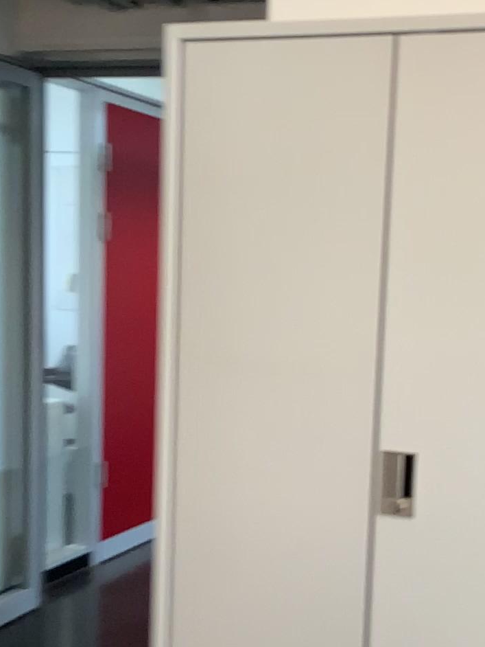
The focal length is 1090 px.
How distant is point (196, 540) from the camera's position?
2.34m

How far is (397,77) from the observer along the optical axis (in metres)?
2.12

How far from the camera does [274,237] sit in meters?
2.24

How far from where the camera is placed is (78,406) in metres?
4.99

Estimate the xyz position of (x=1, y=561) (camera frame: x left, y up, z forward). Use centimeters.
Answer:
(96, -95, 439)

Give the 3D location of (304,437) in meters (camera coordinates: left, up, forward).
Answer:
(-0.13, -0.23, 2.23)

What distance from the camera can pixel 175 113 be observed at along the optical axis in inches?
91.6

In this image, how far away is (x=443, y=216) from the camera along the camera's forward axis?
209 cm

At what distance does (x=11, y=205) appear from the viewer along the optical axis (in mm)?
4364

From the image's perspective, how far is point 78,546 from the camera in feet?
16.4

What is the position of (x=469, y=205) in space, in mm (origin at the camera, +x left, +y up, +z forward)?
(-429, 222, 2064)

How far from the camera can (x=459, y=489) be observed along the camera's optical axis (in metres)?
2.09
